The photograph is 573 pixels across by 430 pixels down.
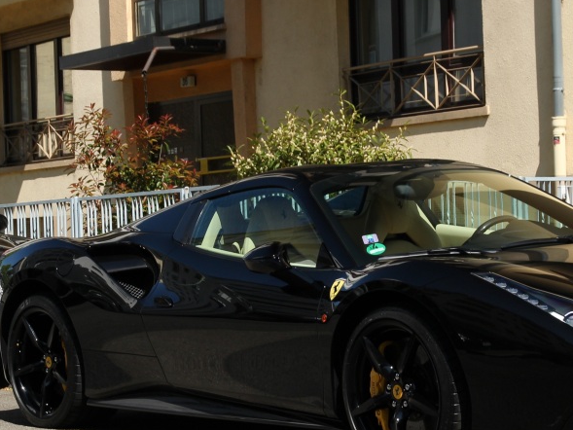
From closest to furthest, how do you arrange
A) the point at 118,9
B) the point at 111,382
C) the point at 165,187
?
the point at 111,382, the point at 165,187, the point at 118,9

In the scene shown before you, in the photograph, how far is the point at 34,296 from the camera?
8.99m

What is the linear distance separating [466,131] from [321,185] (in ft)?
30.8

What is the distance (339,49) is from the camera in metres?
18.2

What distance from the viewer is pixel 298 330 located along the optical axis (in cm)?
709

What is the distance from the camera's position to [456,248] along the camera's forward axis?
7.15 metres

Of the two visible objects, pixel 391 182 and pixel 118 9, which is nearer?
pixel 391 182

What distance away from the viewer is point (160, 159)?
18.6 meters

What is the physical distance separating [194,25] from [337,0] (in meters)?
3.08

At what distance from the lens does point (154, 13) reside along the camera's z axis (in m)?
21.5

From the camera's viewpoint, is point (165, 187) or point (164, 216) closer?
point (164, 216)

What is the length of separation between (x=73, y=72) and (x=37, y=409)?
14.5 metres

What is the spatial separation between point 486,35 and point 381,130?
1.81 m

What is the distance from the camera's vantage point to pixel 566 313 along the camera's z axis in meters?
6.03

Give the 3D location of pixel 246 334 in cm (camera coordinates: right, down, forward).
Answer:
(-19, 58, 739)

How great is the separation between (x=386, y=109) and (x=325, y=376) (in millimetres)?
11013

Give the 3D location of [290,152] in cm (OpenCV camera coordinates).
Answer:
(4, -61, 1494)

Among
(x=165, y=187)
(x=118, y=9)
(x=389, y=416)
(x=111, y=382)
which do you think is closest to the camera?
(x=389, y=416)

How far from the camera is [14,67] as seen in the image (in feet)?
81.2

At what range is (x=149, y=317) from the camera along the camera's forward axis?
8.02 metres

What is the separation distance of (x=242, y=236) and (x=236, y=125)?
39.2 ft

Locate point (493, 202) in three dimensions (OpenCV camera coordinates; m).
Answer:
(1.03, -0.06, 7.58)

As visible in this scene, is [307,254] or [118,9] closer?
[307,254]
